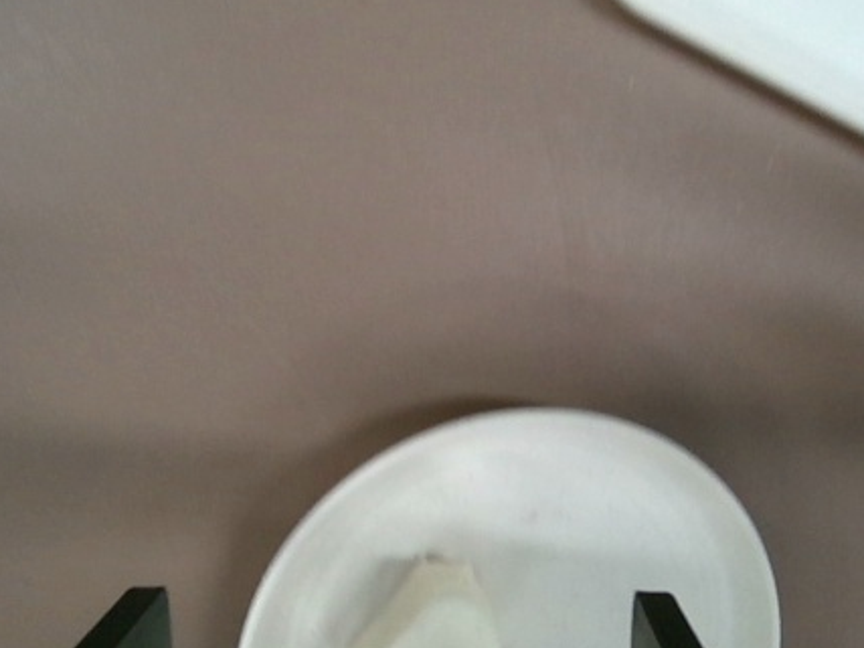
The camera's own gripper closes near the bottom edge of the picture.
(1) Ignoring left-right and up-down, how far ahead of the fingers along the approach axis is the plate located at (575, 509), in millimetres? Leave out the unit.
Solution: 124
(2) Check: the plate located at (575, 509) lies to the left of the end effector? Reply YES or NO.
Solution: NO
